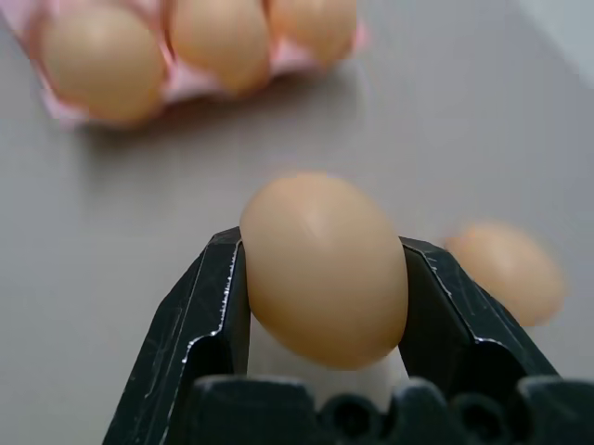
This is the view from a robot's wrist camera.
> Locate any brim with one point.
Brim not visible.
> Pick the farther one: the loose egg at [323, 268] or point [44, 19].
Point [44, 19].
